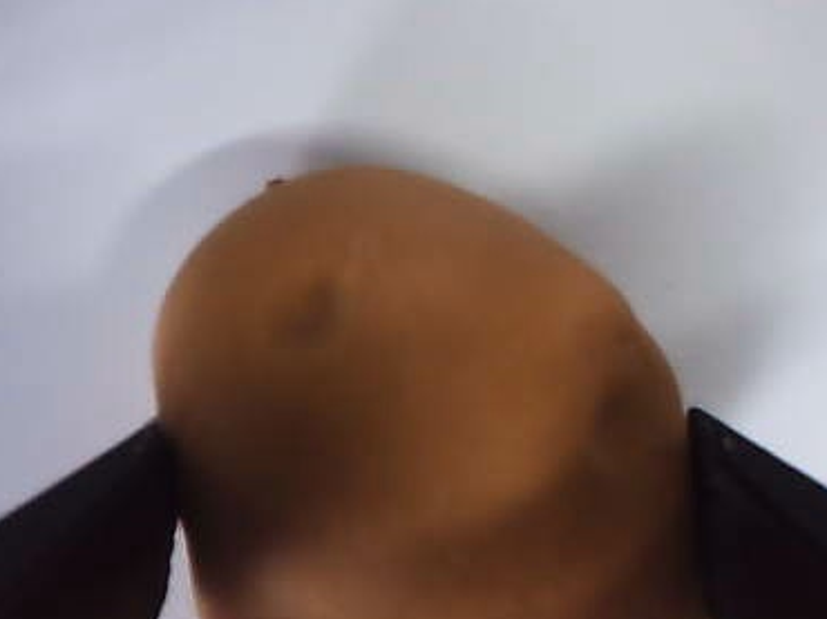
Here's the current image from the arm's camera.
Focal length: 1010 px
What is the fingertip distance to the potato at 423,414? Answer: approximately 1.1 inches
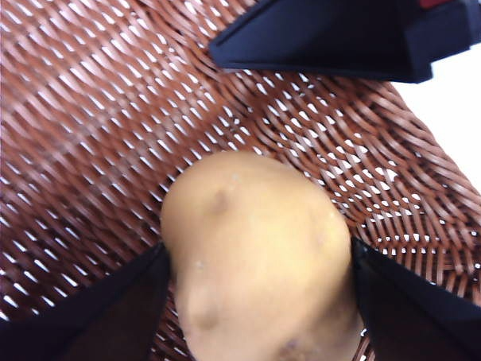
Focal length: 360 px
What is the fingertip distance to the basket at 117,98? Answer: approximately 4.2 inches
